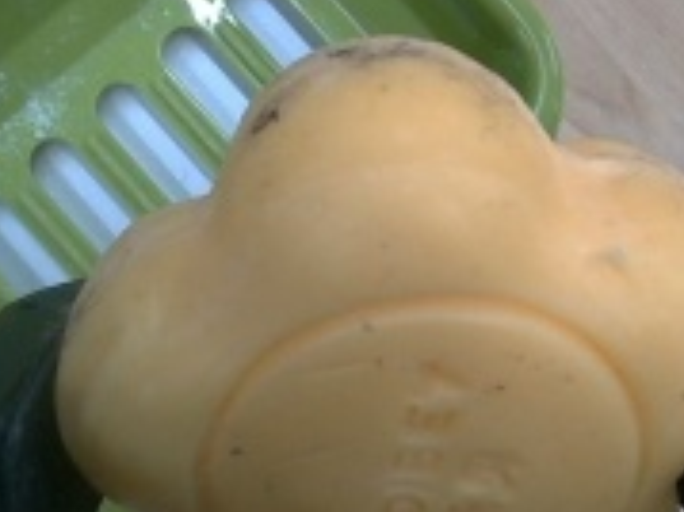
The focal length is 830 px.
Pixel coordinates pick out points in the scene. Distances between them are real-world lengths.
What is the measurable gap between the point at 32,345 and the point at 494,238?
0.046m

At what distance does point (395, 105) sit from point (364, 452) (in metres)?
0.027

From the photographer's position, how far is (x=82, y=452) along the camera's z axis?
73 millimetres

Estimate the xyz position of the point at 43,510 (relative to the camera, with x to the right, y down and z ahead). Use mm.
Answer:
(-27, 23, 73)

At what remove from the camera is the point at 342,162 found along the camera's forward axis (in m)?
0.062

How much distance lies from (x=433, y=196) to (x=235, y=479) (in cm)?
2.8

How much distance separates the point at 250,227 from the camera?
0.064 m

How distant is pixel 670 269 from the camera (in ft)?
0.221

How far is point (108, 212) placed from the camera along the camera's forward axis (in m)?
0.169

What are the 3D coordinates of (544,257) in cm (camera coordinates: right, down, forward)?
(1.5, 0.0, 6.3)

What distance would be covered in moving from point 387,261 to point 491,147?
1.2 centimetres

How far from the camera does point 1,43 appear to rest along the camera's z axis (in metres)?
0.157

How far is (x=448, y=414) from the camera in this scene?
0.211ft

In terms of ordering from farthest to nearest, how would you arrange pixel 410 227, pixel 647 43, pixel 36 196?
pixel 647 43, pixel 36 196, pixel 410 227

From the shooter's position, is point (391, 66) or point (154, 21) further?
point (154, 21)

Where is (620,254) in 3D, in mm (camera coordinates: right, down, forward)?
(22, 0, 66)

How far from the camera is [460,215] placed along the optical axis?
2.39 inches

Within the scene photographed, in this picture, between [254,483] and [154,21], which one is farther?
[154,21]

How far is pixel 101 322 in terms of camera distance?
0.070m

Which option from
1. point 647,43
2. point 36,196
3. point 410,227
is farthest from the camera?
point 647,43

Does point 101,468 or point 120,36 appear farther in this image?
point 120,36

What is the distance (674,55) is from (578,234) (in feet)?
0.470
